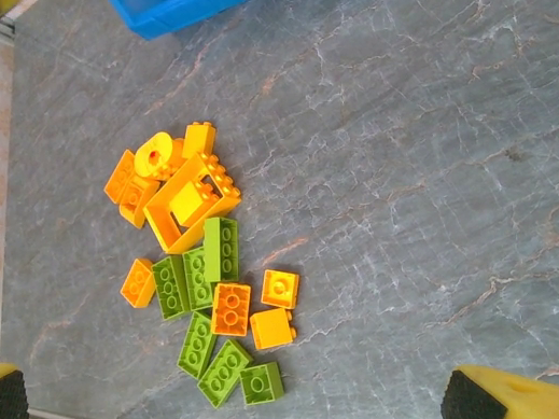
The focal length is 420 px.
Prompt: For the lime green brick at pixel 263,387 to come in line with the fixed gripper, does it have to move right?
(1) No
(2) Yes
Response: 1

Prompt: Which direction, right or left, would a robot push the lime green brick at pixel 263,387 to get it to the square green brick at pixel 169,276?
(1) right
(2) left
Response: 2

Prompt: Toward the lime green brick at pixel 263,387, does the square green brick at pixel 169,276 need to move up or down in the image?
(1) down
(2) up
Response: 1

